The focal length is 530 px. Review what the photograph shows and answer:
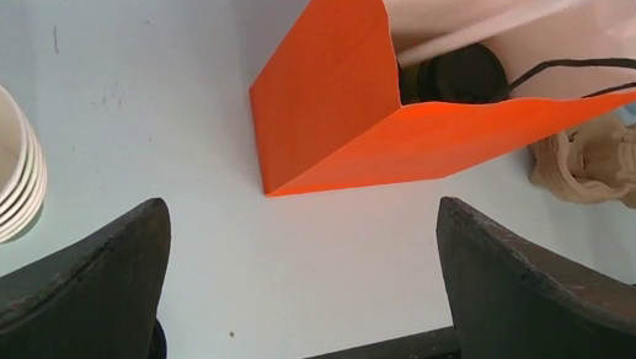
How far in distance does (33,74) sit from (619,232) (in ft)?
2.250

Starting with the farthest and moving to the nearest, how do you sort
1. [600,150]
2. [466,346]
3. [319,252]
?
1. [600,150]
2. [319,252]
3. [466,346]

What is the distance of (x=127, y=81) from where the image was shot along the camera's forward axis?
48.3 centimetres

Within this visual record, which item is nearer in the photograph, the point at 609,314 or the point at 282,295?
the point at 609,314

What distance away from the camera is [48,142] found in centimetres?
44.9

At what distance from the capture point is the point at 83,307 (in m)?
0.092

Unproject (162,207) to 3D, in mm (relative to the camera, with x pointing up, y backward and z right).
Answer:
(-7, -141, -41)

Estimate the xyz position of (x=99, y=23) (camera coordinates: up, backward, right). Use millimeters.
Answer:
(146, -483, -206)

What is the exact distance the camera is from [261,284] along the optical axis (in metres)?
0.495

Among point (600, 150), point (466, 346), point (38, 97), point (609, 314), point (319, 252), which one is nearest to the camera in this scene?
point (609, 314)

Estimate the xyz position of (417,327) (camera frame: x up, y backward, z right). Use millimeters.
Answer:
(-149, -547, 100)

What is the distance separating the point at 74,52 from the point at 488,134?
36.6 centimetres

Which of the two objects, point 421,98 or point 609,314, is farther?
point 421,98

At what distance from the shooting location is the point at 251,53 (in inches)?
21.07

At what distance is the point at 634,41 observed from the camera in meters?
0.364

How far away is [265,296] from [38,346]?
425mm

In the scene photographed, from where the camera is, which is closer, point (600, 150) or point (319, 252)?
point (319, 252)

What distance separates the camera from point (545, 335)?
84mm

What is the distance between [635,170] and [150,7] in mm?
554

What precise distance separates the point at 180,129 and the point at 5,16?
18.2cm

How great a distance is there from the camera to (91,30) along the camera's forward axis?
1.572 ft

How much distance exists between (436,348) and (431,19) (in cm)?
32.7

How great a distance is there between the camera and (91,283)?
0.095 metres
